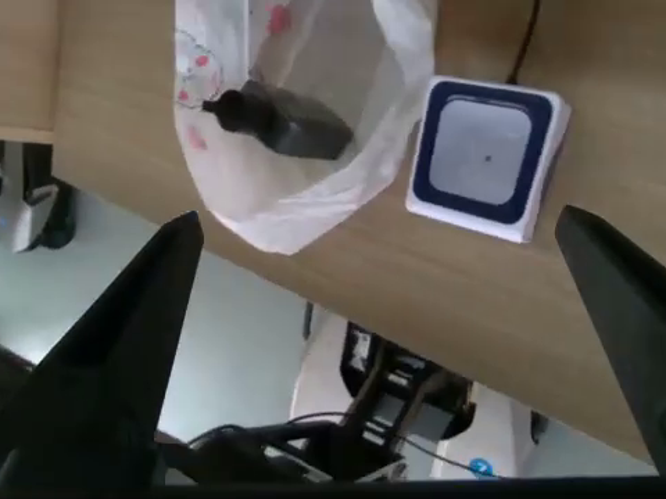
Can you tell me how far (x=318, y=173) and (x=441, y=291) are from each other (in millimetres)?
159

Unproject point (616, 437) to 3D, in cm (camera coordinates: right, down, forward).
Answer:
(21.3, 14.1, 33.3)

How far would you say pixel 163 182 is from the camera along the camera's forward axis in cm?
55.3

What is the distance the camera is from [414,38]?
1.220 feet

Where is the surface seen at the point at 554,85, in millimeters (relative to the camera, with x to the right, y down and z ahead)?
(164, -122, 330)

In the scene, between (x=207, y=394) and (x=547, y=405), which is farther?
(x=207, y=394)

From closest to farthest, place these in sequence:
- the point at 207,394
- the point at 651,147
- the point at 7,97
the point at 651,147 → the point at 7,97 → the point at 207,394

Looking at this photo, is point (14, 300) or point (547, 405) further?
point (14, 300)

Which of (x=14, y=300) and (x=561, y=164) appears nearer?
(x=561, y=164)

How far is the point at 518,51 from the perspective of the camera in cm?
34.0

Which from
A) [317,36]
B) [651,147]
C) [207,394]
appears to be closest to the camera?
[651,147]

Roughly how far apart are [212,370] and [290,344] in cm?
37.6

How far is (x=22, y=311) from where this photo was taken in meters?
2.253

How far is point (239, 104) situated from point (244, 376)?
4.549 ft

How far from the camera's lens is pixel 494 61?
349 millimetres

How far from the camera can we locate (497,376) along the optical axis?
1.219 ft

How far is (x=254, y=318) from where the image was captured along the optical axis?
5.090ft

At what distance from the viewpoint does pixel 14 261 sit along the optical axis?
2258 mm

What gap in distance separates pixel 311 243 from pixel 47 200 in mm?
1738

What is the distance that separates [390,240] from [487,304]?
10.0 centimetres

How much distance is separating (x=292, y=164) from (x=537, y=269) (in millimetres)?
243

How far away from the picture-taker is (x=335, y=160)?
1.406 ft

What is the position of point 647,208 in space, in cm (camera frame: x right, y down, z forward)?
(21.9, -2.8, 30.8)
